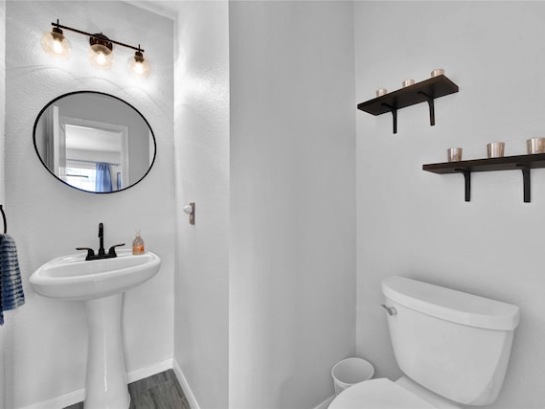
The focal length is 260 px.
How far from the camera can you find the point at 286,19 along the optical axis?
1.18m

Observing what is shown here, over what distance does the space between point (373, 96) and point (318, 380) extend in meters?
1.53

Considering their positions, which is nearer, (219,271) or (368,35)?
(219,271)

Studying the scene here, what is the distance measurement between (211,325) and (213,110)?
98 cm

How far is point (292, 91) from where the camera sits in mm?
1194

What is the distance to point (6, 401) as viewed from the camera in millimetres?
1287

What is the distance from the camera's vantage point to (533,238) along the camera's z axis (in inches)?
36.4

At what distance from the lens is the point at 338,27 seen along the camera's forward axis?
141cm

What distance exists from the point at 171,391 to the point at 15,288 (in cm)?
101

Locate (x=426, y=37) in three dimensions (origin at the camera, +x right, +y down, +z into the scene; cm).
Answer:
(72, -78, 120)

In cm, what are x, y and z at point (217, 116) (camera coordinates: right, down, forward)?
(-24, -38, 112)

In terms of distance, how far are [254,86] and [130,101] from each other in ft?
3.20

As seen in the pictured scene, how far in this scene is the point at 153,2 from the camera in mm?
1619

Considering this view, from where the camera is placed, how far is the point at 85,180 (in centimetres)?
146

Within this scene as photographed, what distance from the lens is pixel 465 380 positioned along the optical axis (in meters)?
0.89

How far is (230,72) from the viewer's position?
3.32 feet

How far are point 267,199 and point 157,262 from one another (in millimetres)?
674

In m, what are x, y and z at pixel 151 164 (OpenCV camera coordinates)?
(-0.78, -0.26, 1.66)

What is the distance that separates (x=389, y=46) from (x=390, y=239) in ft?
3.31

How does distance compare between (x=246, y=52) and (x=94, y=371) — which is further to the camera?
(x=94, y=371)

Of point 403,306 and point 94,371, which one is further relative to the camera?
point 94,371
